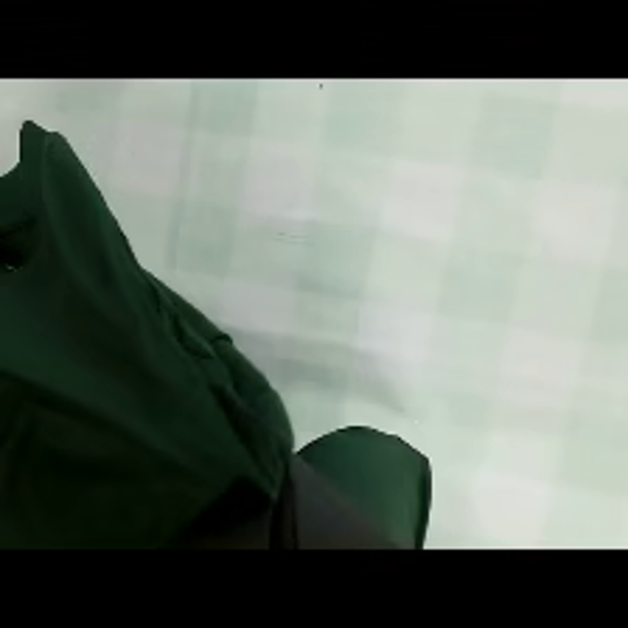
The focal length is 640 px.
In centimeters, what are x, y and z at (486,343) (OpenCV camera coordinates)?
(11.6, -0.3, 34.8)

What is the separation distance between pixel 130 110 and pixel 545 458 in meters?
0.304

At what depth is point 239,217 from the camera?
367mm

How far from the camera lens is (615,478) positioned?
342 millimetres

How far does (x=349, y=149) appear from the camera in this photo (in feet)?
1.161

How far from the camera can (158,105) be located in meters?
0.370

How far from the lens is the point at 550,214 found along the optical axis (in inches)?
13.27

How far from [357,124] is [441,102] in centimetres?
4.5

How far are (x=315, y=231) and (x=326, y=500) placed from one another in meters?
0.229

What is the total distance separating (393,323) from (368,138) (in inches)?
4.03

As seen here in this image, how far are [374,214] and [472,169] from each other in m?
0.056

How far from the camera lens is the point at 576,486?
0.346 m

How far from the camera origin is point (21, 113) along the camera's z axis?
1.256 feet

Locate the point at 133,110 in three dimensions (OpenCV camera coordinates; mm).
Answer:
(-81, -138, 373)

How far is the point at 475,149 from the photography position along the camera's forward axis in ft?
1.121

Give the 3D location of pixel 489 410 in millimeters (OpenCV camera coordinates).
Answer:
(118, 34, 350)

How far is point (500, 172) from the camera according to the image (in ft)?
1.116
